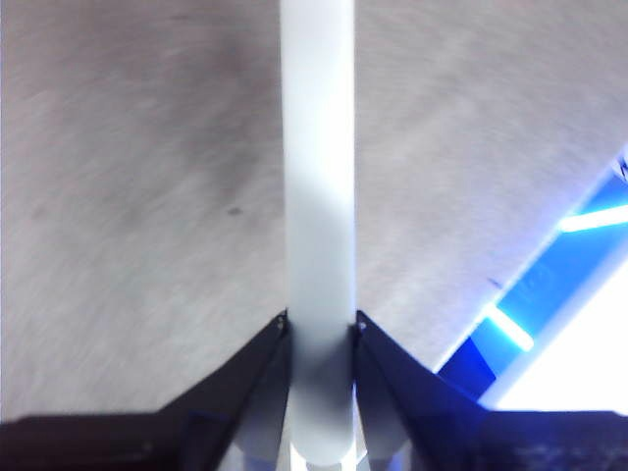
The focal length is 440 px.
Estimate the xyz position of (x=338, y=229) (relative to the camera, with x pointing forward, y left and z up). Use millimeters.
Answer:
(109, -4, 2)

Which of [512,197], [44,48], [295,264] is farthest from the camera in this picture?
[44,48]

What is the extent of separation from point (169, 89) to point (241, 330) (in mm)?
150

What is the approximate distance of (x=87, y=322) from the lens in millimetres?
273

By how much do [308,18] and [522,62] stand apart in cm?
19.2

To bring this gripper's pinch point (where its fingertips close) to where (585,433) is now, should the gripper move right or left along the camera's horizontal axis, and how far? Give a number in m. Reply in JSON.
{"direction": "right", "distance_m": 0.032}

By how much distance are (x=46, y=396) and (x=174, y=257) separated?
0.389 ft

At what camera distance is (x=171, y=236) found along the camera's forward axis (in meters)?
0.27

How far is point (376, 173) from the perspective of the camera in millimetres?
257

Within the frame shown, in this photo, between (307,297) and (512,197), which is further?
(512,197)

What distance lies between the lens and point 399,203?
0.26m

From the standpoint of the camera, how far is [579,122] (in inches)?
9.81

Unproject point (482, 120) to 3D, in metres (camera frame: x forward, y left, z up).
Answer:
(0.252, -0.091, 0.066)

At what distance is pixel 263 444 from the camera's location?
96 mm

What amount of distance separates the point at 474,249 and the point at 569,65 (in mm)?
115

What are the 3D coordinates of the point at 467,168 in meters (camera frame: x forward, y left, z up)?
(0.253, -0.083, 0.039)

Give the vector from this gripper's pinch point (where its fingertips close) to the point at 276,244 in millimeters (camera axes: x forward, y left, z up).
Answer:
(130, 27, 22)

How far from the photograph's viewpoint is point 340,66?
4.14 inches

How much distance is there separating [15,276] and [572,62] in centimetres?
35.3

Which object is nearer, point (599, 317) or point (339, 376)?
point (339, 376)

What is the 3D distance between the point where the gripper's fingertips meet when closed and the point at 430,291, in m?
0.14

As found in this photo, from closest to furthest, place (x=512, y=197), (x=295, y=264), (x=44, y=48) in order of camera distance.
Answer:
(x=295, y=264) < (x=512, y=197) < (x=44, y=48)

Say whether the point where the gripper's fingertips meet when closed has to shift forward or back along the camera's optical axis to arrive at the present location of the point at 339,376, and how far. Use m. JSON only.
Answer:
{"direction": "back", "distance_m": 0.018}

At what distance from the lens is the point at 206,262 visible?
266 millimetres

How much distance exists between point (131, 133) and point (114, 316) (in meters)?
0.11

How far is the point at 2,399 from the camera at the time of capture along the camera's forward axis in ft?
0.92
